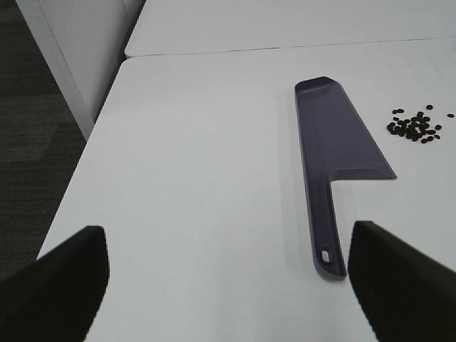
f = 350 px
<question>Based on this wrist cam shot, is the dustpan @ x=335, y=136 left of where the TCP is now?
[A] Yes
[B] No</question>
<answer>B</answer>
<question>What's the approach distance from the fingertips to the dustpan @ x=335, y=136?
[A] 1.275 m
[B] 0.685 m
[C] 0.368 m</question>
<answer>C</answer>
